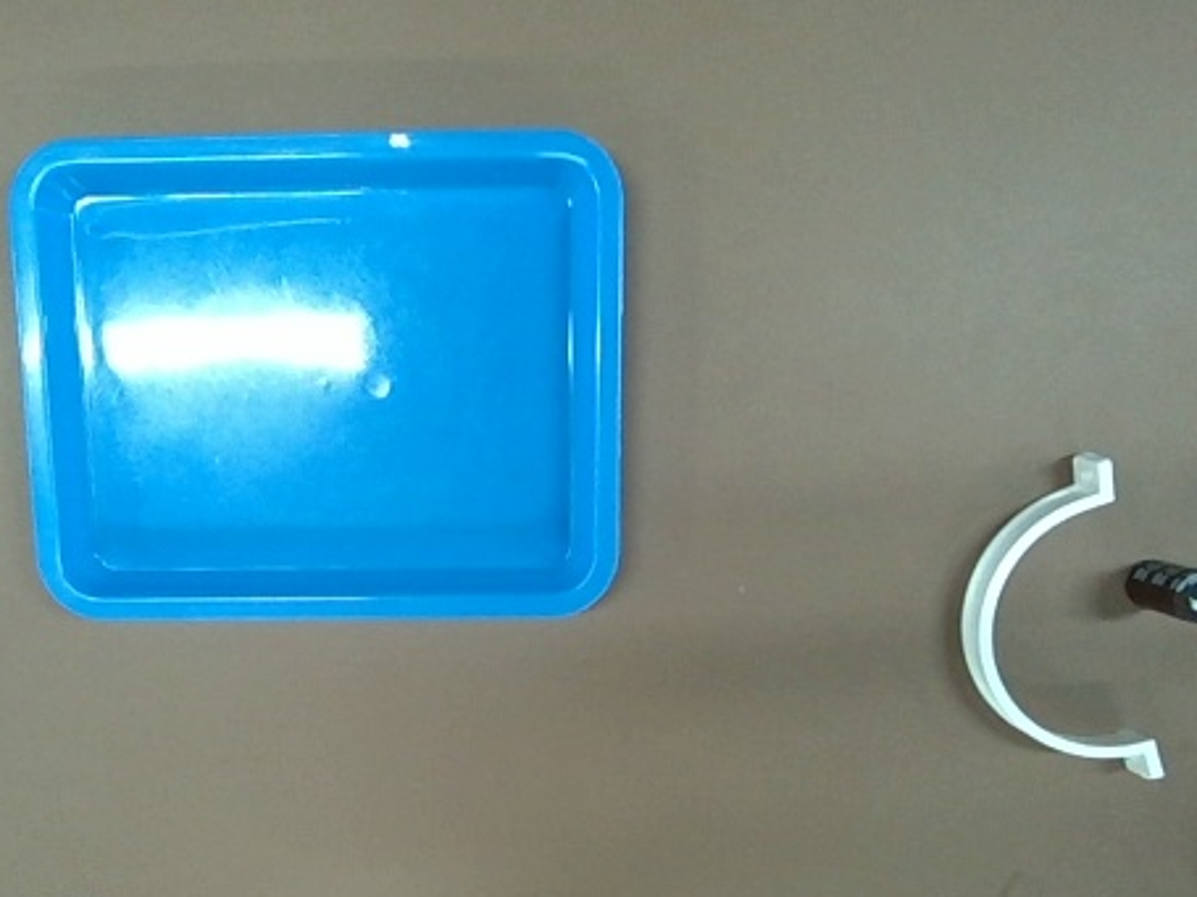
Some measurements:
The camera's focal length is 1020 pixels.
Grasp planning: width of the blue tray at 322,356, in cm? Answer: 33.2 centimetres
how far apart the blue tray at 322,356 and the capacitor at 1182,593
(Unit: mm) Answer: 496 millimetres
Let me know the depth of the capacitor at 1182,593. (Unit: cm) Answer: 55.5 centimetres
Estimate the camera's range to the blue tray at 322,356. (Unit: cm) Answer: 58.7 centimetres
